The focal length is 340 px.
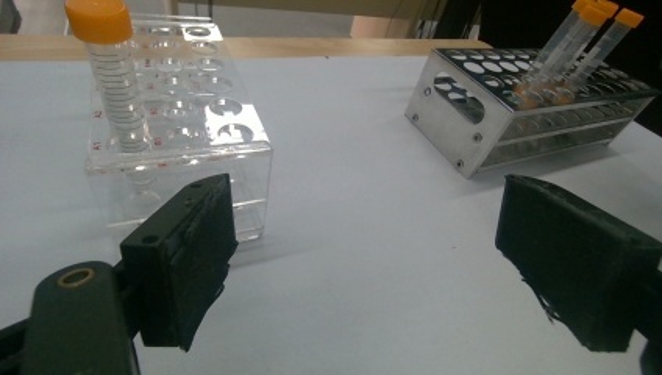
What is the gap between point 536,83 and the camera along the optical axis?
0.30m

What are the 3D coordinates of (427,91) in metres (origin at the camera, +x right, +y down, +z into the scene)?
(0.092, -0.092, 0.323)

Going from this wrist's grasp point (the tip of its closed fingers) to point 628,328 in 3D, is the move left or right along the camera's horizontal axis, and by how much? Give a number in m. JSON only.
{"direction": "right", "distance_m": 0.049}

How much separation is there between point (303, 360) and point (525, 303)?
0.15 metres

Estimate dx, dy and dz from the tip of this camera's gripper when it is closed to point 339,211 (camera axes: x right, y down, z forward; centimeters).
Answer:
(-0.3, 1.5, 13.3)

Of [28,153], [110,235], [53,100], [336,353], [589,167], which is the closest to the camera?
[336,353]

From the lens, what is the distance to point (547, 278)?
80 mm

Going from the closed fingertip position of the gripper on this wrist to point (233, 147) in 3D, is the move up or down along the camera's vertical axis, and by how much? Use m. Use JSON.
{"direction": "up", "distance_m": 0.021}

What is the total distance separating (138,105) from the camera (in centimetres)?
15.8

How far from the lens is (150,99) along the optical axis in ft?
0.58

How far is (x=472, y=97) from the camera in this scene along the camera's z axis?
0.31 meters

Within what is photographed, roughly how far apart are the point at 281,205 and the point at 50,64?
250mm

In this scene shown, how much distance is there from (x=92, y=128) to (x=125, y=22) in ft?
0.17

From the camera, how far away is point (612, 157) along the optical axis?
388 millimetres

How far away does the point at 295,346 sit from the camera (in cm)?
17.3

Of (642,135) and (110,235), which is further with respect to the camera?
(642,135)

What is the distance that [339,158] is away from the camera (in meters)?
0.29

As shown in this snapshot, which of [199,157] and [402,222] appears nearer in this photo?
[199,157]

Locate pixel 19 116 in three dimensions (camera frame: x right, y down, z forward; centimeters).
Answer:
(-22.7, -5.2, 24.6)

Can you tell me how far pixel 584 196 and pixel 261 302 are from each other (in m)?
0.32

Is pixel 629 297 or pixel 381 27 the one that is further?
pixel 381 27

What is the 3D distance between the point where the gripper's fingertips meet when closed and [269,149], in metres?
0.07

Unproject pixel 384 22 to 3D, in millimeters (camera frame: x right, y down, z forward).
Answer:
(301, -910, 1866)

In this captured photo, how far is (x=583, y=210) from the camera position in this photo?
72mm

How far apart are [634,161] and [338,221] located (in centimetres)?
38.4

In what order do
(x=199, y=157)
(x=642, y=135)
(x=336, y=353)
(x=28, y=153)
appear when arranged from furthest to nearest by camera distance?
(x=642, y=135) → (x=28, y=153) → (x=336, y=353) → (x=199, y=157)

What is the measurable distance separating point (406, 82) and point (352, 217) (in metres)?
0.24
